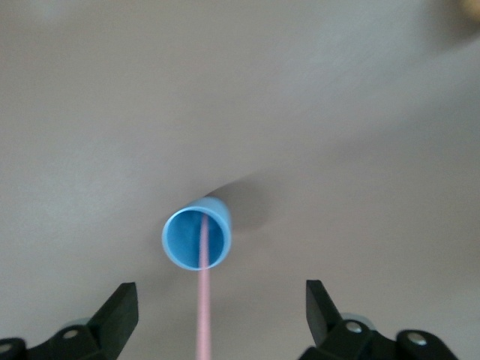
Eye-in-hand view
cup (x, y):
column 196, row 241
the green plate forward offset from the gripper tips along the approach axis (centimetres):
can't see any green plate
